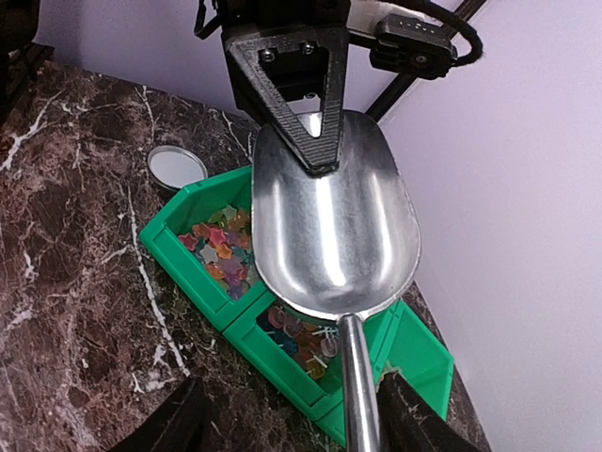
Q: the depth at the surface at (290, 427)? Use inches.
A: I'd estimate 10.7 in.
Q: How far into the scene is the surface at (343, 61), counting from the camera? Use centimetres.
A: The depth is 15.4 cm.
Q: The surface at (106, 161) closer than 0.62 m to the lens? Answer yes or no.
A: Yes.
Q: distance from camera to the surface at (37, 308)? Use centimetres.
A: 20.1 cm.
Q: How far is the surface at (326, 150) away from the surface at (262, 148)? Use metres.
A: Best guess: 0.031 m.
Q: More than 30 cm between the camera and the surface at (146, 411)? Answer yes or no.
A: No.
